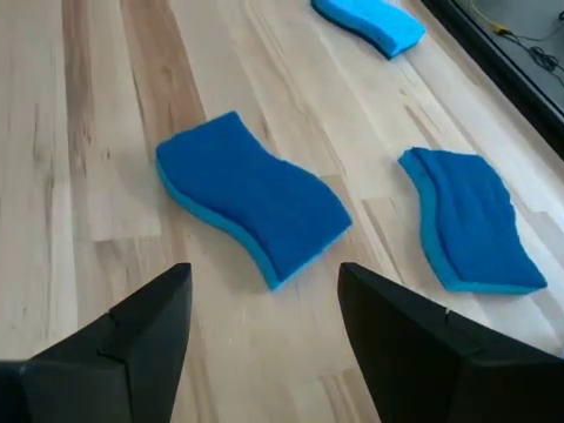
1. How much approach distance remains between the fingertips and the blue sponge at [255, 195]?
~0.10 m.
